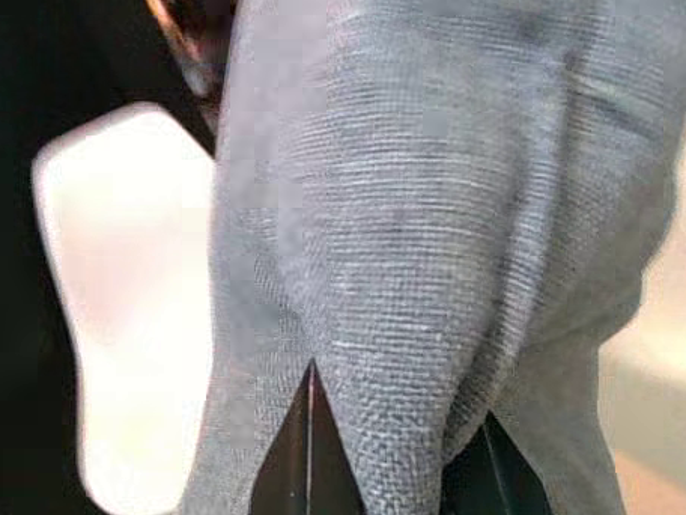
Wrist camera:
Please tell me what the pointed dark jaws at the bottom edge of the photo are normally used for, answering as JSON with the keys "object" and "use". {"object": "gripper jaws", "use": "grasping and holding objects"}
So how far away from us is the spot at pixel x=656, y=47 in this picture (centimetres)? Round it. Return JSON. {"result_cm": 9}
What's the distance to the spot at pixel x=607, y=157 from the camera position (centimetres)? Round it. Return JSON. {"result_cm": 9}
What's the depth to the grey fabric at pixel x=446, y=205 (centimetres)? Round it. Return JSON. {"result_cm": 7}
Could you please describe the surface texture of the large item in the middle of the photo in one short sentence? It has a fine, ribbed woven texture with soft folds.
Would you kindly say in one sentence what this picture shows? A close-up of a folded grey cloth with the dark, pointed tips of a gripper at the bottom, a bright white rounded shape against a black area on the left, and a pale surface on the right.
